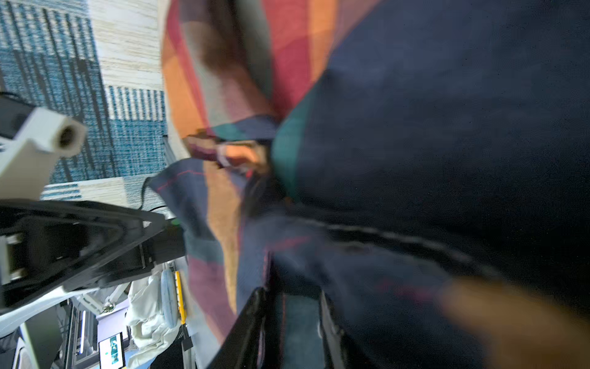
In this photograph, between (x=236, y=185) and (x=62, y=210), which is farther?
(x=62, y=210)

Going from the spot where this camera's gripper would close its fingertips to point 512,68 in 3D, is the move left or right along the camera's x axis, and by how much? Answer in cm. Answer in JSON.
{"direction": "right", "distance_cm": 4.9}

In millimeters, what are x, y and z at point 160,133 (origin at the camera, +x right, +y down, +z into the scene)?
(-347, -121, 549)

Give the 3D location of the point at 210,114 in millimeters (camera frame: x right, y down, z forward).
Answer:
(-46, -36, 117)

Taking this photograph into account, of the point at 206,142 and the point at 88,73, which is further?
the point at 88,73

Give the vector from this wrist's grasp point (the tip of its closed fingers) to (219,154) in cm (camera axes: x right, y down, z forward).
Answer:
(-4.1, -6.6, 2.7)

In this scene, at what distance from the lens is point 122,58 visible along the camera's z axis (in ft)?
1.445

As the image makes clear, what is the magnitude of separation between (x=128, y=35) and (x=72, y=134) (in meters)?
0.363

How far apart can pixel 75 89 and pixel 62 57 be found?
0.053 metres

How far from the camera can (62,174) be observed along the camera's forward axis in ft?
1.546

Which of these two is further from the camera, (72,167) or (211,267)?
(72,167)

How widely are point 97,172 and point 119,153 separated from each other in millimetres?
64

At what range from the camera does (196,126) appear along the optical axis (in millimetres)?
151

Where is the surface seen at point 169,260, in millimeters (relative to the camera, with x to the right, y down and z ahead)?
(-187, 112, 317)

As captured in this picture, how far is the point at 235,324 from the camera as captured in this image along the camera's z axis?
0.071 meters

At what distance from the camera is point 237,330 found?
0.068 m

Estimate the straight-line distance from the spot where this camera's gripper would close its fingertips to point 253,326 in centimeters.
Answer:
2.8

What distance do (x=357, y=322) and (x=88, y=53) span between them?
0.613m

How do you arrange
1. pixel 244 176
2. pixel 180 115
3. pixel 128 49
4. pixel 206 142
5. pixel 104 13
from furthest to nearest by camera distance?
pixel 128 49 → pixel 104 13 → pixel 180 115 → pixel 206 142 → pixel 244 176

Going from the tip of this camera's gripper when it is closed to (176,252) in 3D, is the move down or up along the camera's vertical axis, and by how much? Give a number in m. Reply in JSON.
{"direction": "down", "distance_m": 0.051}

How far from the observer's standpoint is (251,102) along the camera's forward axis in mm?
95

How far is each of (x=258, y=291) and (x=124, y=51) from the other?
0.573 metres

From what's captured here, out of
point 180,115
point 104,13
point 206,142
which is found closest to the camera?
point 206,142

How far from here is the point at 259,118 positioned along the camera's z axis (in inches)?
3.63

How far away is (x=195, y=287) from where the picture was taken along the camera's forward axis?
202 mm

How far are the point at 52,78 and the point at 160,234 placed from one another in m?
0.381

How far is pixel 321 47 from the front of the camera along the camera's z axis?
2.85 inches
